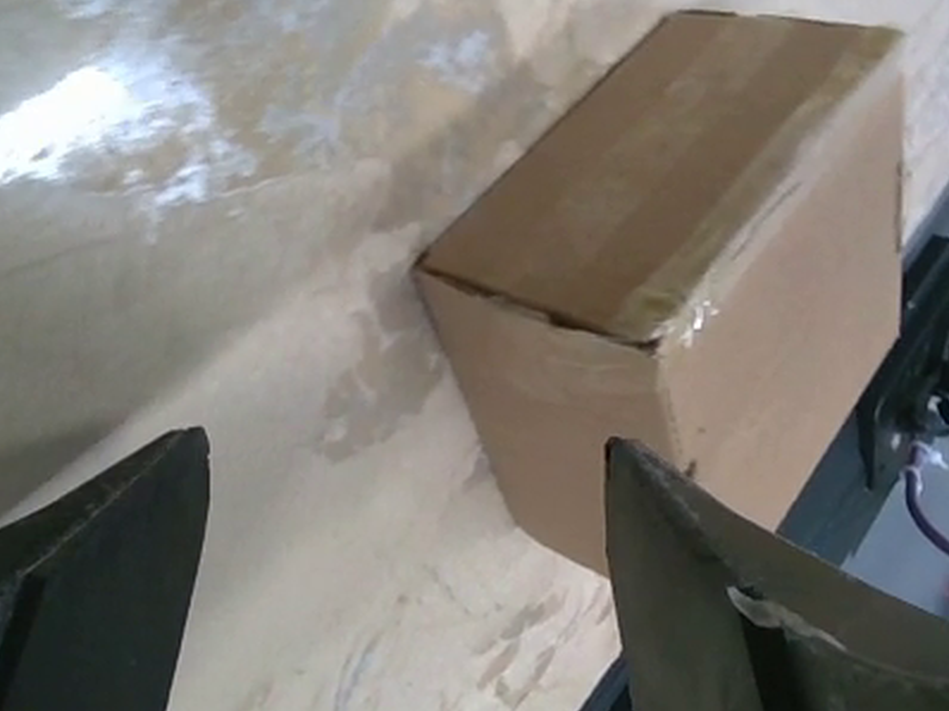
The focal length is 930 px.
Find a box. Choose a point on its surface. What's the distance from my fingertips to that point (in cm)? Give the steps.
Where the fingertips would meet: at (402, 452), depth ≈ 14.8 cm
Box: at (678, 268), depth ≈ 17.9 cm
Ahead = object depth - fingertip depth = 17.9 - 14.8 = 3.1 cm
Right of the fingertips ≈ 5.1 cm
Down from the fingertips ≈ -3.0 cm
Total distance = √(ahead² + right² + down²) = √(3.1² + 5.1² + (-3.0)²) = 6.7 cm
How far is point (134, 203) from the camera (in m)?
0.150
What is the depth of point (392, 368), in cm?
20.6
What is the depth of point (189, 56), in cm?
15.0
